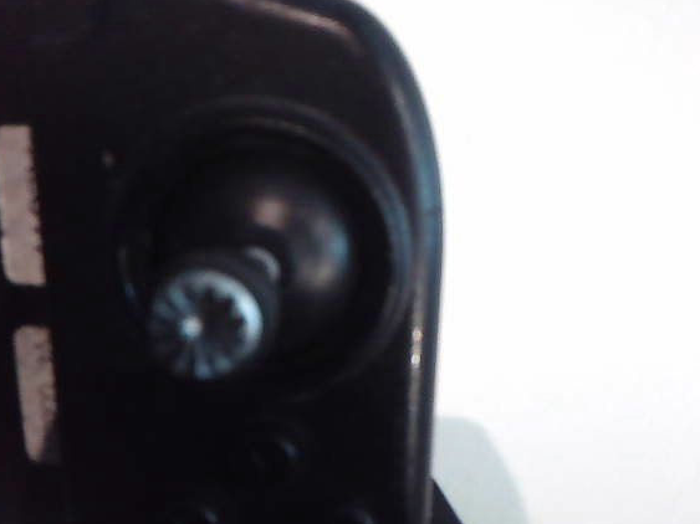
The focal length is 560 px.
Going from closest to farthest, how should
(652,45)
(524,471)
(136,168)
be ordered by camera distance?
(136,168) < (652,45) < (524,471)

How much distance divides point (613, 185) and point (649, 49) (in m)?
0.021

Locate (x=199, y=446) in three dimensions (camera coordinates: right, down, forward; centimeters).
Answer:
(-1.6, 1.9, 5.8)

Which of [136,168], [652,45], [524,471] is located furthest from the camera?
[524,471]

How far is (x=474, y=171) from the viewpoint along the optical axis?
9.4 centimetres

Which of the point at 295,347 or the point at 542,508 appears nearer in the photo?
the point at 295,347

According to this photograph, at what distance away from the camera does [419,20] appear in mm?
88

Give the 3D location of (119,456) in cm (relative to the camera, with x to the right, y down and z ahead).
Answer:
(-2.4, 2.0, 5.9)

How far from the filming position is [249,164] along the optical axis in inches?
2.16

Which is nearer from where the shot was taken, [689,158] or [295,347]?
[295,347]

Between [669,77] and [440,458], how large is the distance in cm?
7.8

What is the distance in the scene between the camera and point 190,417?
0.058m

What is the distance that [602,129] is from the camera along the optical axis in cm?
9.2

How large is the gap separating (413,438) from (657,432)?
0.233 ft

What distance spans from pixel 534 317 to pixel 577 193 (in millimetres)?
23

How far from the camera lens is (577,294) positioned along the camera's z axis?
0.099 meters

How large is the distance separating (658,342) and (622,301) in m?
0.011

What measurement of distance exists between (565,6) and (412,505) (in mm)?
75

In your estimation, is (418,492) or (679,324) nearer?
(418,492)

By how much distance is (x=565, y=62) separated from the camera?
89mm

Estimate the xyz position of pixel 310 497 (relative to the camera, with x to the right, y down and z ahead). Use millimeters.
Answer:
(-4, 25, 59)

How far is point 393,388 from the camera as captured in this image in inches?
2.26

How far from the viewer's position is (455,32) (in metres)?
0.088
